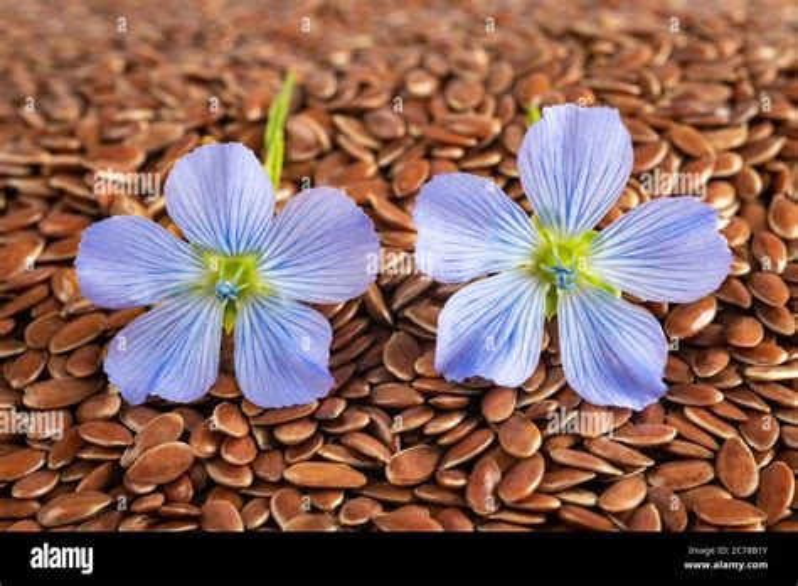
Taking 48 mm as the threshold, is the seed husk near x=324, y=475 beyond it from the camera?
yes

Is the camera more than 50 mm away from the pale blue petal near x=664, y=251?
yes

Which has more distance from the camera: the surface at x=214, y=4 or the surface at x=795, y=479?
surface at x=214, y=4

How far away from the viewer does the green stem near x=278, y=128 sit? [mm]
112

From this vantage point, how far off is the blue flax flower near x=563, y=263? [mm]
94

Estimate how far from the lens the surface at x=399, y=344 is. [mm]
98

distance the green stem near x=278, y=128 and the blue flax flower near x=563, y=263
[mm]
28

